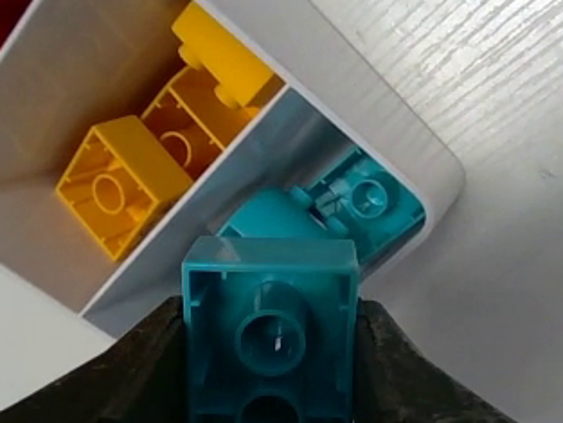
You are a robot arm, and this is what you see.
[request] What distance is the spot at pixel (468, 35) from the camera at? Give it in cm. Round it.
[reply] roughly 24 centimetres
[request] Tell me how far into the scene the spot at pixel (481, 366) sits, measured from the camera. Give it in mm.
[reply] roughly 253 millimetres
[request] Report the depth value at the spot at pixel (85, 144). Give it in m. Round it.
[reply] roughly 0.22 metres
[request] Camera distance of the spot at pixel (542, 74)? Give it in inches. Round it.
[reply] roughly 9 inches
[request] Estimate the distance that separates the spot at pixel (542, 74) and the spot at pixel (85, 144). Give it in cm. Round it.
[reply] roughly 15 centimetres
